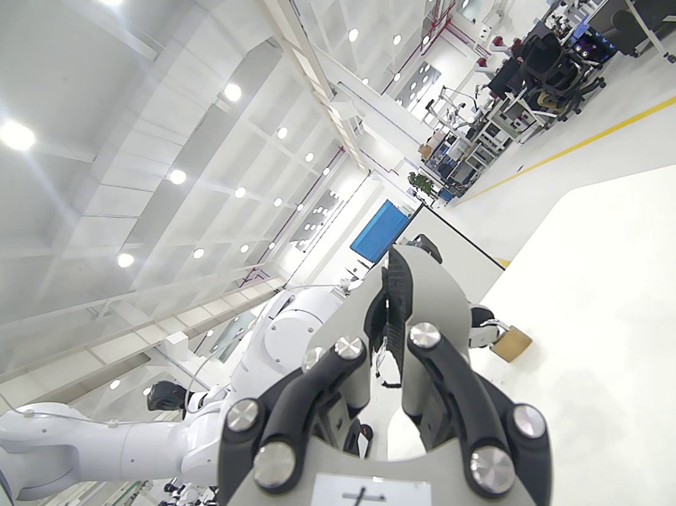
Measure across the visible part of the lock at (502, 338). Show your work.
True size ≈ 4.1 cm
Endpoints: (493, 351), (512, 325)
Size in the image = √((512 - 493)² + (351 - 325)²) = 32 px
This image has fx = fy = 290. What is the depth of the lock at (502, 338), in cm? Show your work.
Depth = focal length · true size / size in the image = 290 · 4.1 / 32 = 37.2 cm
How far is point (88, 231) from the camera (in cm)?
344.2
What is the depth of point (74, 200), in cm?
319.5
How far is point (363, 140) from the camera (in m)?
6.708
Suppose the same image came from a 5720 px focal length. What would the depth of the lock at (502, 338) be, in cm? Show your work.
Depth = focal length · true size / size in the image = 5720 · 4.1 / 32 = 732.9 cm
